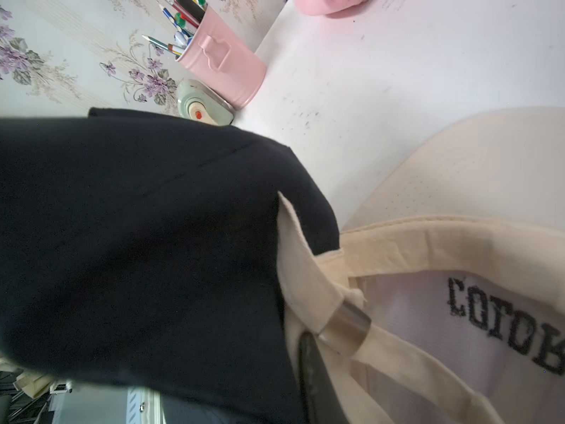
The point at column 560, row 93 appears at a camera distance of 5in.
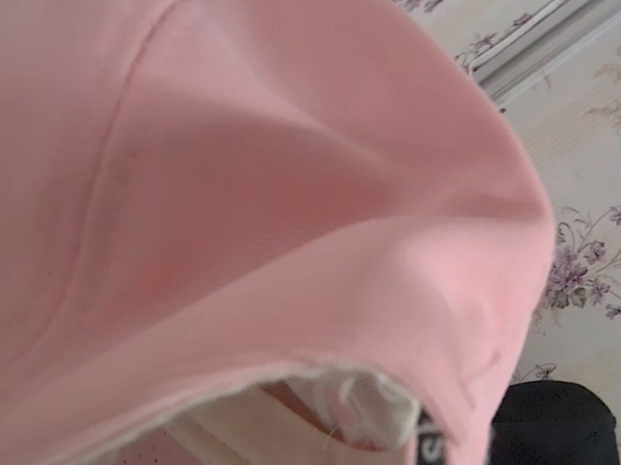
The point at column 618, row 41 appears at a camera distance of 21in.
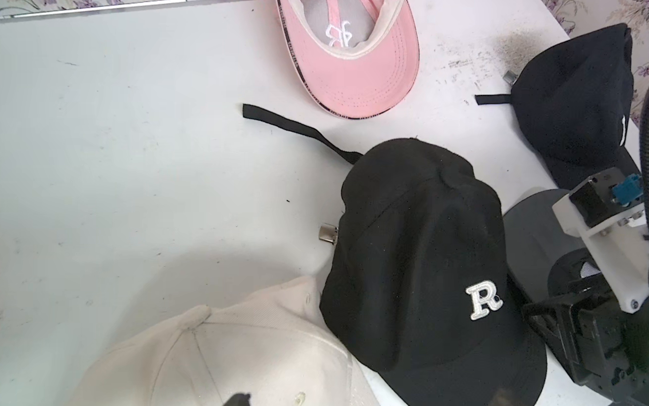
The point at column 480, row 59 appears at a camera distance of 19in.
